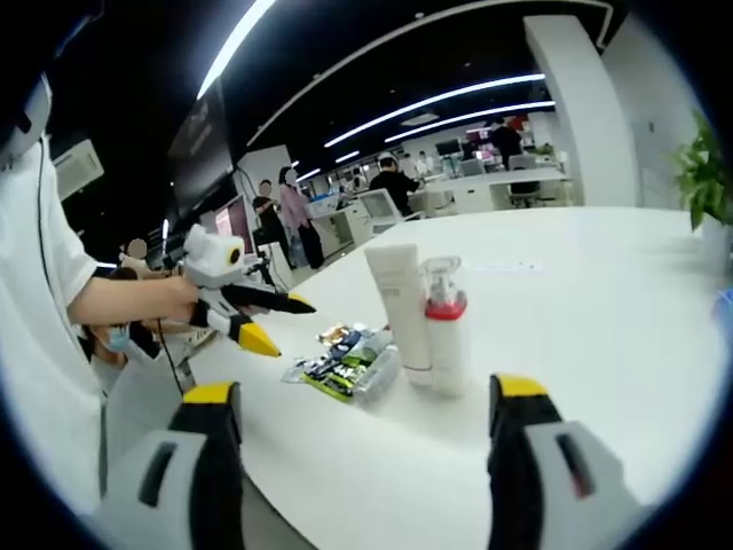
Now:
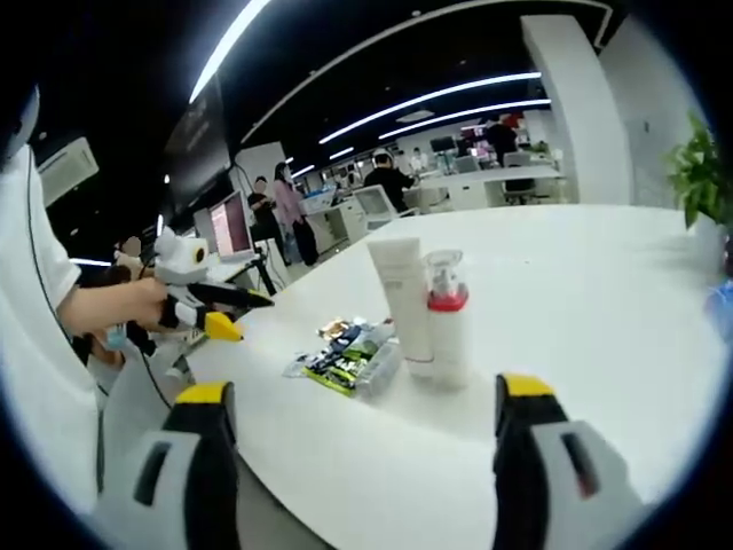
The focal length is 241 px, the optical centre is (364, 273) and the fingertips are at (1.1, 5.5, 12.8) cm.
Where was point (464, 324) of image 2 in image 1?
[462, 333]
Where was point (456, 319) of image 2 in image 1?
[453, 327]
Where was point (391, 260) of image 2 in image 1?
[388, 267]
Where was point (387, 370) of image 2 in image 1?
[385, 378]
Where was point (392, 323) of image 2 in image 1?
[390, 330]
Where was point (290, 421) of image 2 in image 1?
[287, 426]
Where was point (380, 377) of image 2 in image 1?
[378, 385]
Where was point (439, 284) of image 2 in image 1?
[436, 292]
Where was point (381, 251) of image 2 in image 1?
[378, 258]
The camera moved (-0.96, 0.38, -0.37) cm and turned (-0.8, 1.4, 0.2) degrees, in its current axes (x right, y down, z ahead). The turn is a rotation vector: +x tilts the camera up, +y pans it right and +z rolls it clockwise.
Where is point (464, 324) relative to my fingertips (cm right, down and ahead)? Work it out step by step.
Match in image 1: (462, 333)
Lens distortion: small
With the camera's turn undone = (462, 333) rotated by (0.8, -1.4, -0.2) degrees = (455, 329)
Disparity in x = 455 − 464 = -9 px, too small to triangulate
Depth by eye ≈ 22.1 cm
Right of the camera ≈ 10.0 cm
Down from the camera ≈ 5.1 cm
Offset = (right, down, depth) − fingertips = (10.0, 5.1, 22.1) − (1.1, 5.5, 12.8) = (8.9, -0.4, 9.3) cm
Would closing now pinch that exact spot? no
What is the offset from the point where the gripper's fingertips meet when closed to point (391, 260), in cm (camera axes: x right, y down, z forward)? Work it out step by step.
Match in image 1: (388, 267)
Lens distortion: small
With the camera's turn undone = (388, 267) rotated by (0.8, -1.4, -0.2) degrees = (382, 264)
Disparity in x = 382 − 391 = -9 px, too small to triangulate
Depth by eye ≈ 24.2 cm
Right of the camera = (x − centre x) × depth / focal length = (391 − 364) × 24.2 / 241 = 2.7 cm
Down from the camera = (y − centre y) × depth / focal length = (260 − 273) × 24.2 / 241 = -1.3 cm
Offset = (right, down, depth) − fingertips = (2.7, -1.3, 24.2) − (1.1, 5.5, 12.8) = (1.6, -6.8, 11.4) cm
Would closing now pinch that exact spot? no
